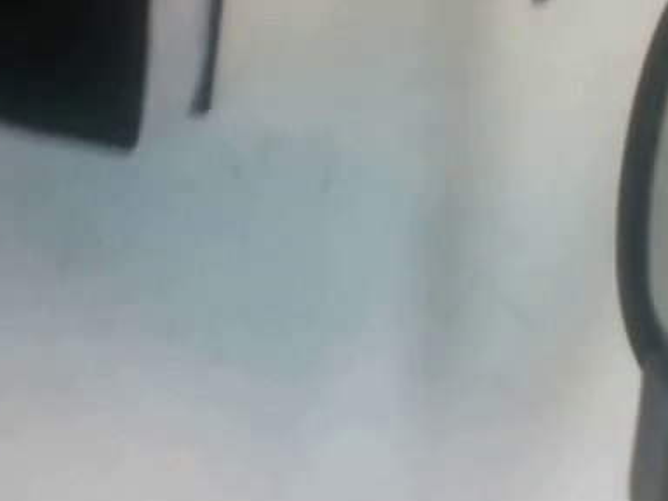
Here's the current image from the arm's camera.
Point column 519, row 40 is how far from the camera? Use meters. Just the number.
0.173
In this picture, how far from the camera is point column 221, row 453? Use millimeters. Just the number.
206
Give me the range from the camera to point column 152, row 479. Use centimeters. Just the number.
21.0
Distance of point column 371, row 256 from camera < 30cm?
Yes.
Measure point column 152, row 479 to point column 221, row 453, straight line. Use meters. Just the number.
0.016
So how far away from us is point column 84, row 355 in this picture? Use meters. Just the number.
0.204
